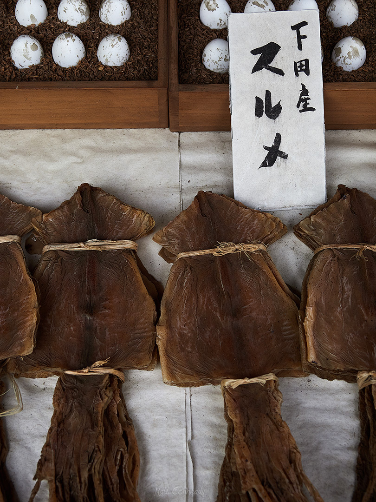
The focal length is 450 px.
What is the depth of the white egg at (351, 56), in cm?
64.2
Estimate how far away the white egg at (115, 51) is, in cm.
63.6
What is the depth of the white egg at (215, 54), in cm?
63.8
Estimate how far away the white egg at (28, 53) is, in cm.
63.2
